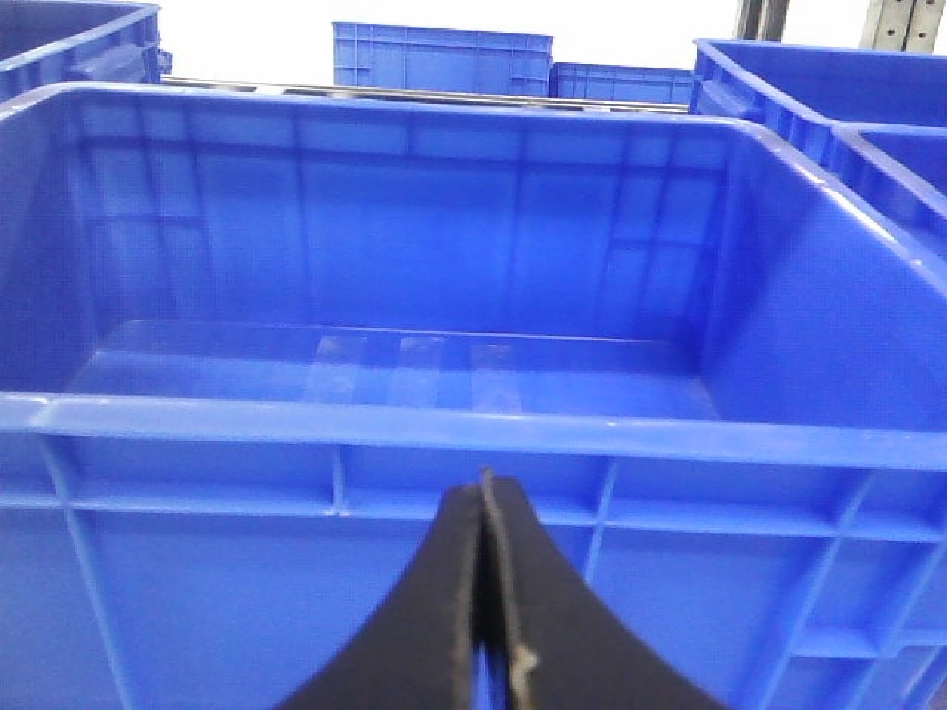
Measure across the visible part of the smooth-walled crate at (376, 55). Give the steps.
Actual size ≈ 34.7 cm
Edge pixels: (334, 53), (551, 66)
Size in the image = √((551 − 334)² + (66 − 53)²) = 217 px
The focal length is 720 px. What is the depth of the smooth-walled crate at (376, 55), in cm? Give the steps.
Depth = focal length × actual size / size in the image = 720 × 34.7 / 217 = 115.1 cm
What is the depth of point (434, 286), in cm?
47.9
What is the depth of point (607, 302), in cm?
48.4
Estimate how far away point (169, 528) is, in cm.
18.4
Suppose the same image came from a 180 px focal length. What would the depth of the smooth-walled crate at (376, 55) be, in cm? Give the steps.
Depth = focal length × actual size / size in the image = 180 × 34.7 / 217 = 28.8 cm
